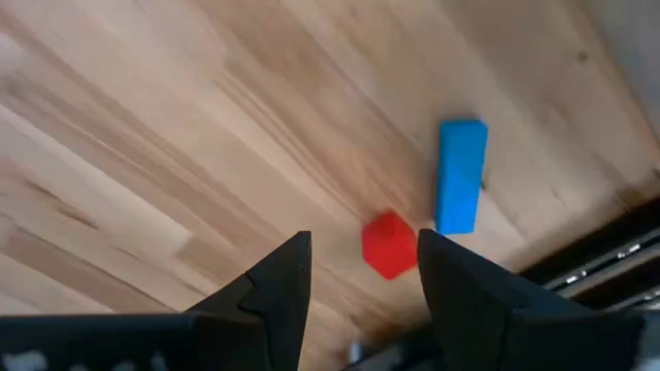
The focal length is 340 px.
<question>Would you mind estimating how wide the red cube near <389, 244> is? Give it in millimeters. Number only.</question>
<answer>43</answer>
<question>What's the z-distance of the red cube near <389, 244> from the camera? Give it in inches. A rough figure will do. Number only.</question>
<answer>9</answer>
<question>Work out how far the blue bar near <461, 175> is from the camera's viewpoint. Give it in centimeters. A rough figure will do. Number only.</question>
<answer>21</answer>
